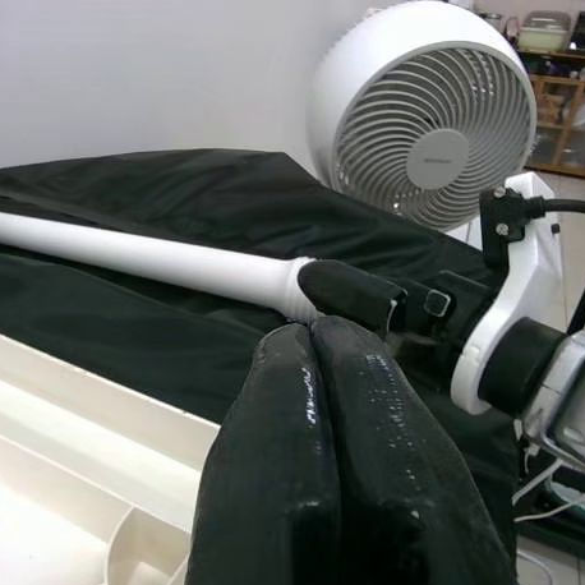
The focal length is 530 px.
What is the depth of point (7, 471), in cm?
22.7
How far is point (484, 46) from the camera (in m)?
0.50
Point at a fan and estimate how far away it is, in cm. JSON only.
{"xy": [422, 111], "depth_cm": 55.8}
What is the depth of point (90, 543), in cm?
20.5
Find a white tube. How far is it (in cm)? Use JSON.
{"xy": [266, 281], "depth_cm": 35.6}
